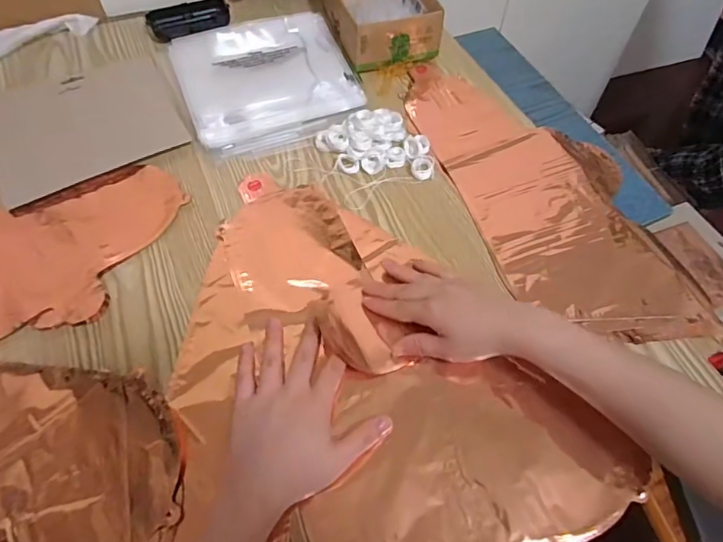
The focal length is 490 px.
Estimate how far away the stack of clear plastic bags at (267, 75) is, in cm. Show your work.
Edges: (184, 101), (347, 60)
True span ~ 22.1 cm
Apparent span = sqrt((347 - 184)**2 + (101 - 60)**2) = 168 px
Distance from the camera = focal length * true span / apparent span = 490 * 22.1 / 168 = 64.5 cm
